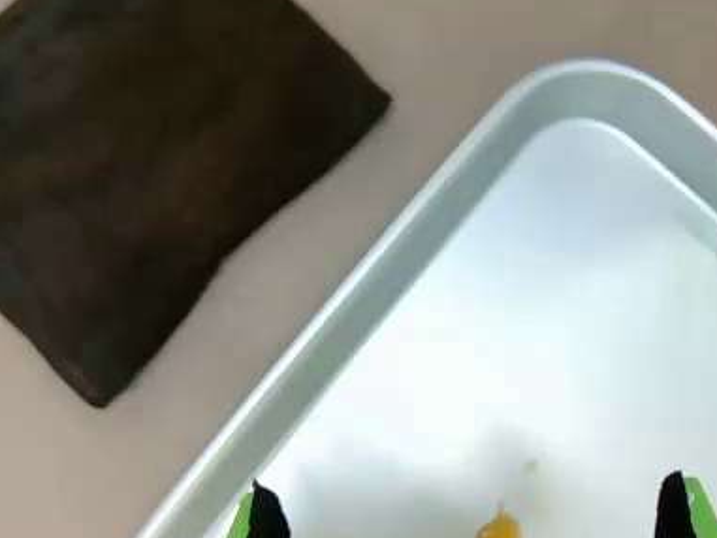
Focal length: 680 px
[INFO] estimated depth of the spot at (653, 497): 24 centimetres.
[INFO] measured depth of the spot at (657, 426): 25 centimetres.
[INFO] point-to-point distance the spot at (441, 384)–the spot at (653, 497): 10 centimetres.
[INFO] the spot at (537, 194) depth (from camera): 26 centimetres.
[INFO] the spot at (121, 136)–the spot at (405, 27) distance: 13 centimetres.
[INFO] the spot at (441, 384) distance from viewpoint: 25 centimetres.
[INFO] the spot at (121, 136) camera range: 26 centimetres.
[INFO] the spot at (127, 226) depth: 25 centimetres.
